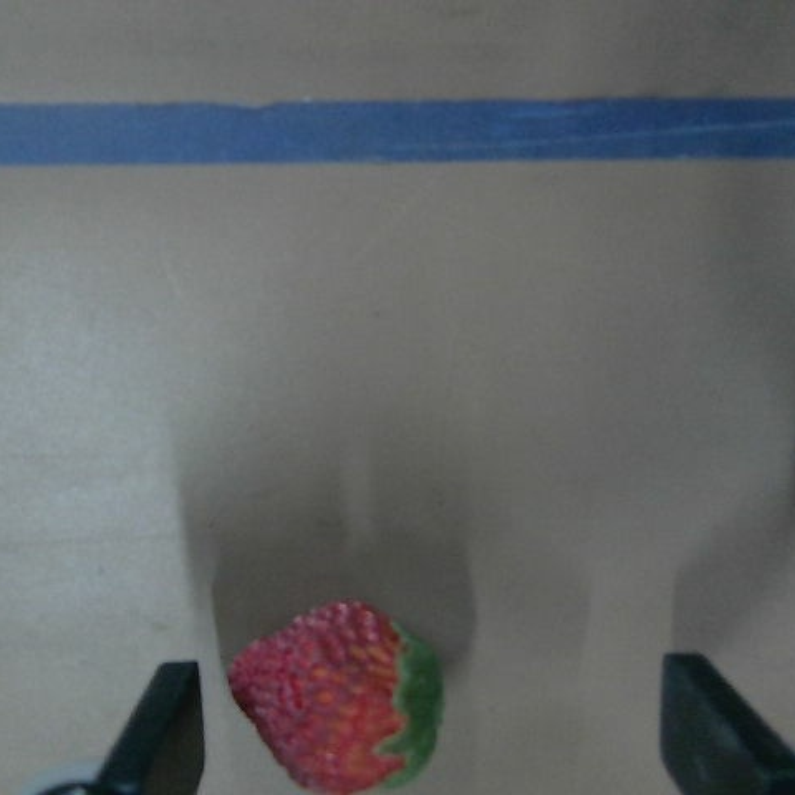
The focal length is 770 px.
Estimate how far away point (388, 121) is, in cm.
13.2
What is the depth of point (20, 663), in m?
0.155
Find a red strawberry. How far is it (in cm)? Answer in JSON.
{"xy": [338, 691], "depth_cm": 13.0}
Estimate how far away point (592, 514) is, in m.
0.150
